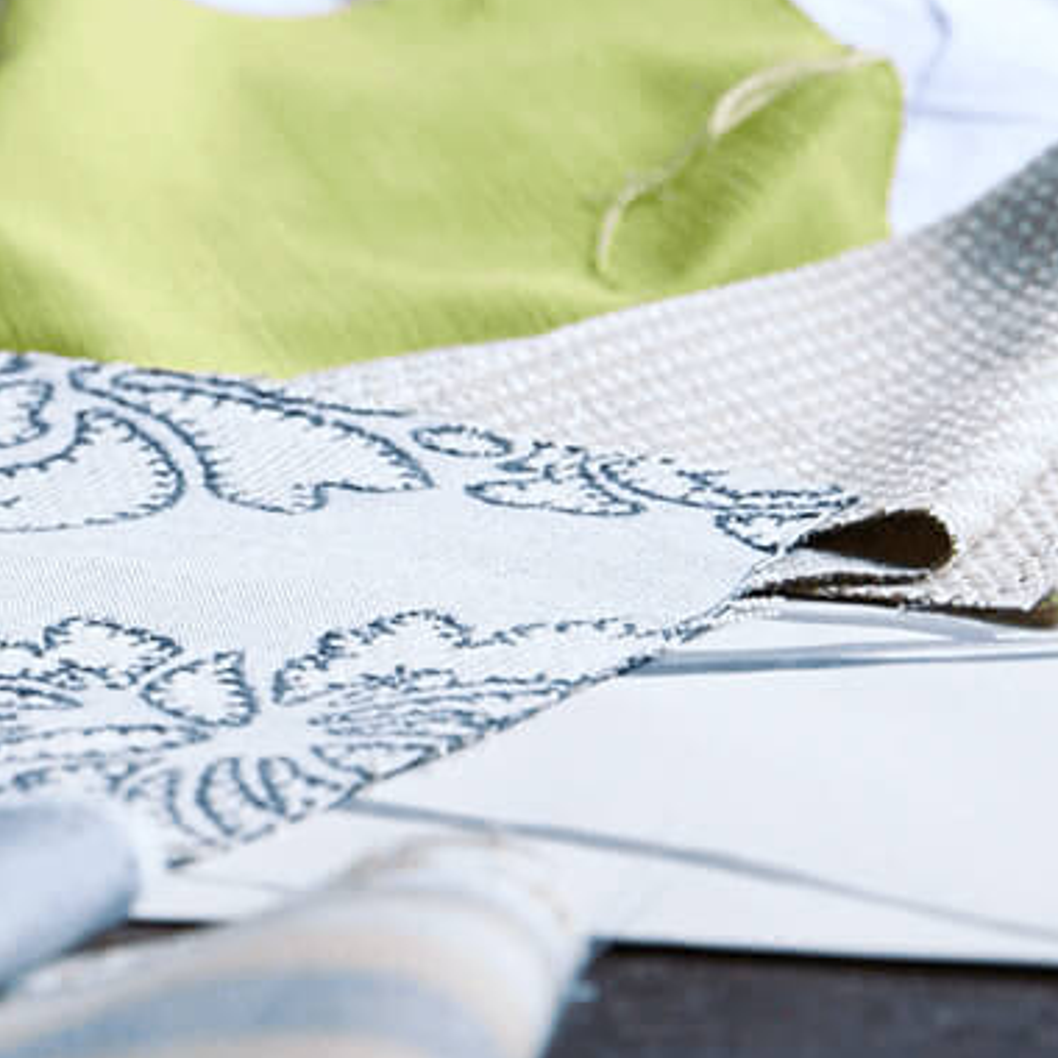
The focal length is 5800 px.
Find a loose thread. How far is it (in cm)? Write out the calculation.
Pixel: (722, 135)
Endpoints: (597, 235), (867, 48)
Apparent size = sqrt((867 - 597)^2 + (235 - 48)^2) = 328 px
Actual size ≈ 6.3 cm
Depth = focal length * actual size / apparent size = 5800 * 6.3 / 328 = 111.4 cm
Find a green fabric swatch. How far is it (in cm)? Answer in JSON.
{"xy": [290, 160], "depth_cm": 111.2}
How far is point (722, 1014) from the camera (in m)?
0.804
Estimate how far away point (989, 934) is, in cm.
81.4
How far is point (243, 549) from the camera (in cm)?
91.6
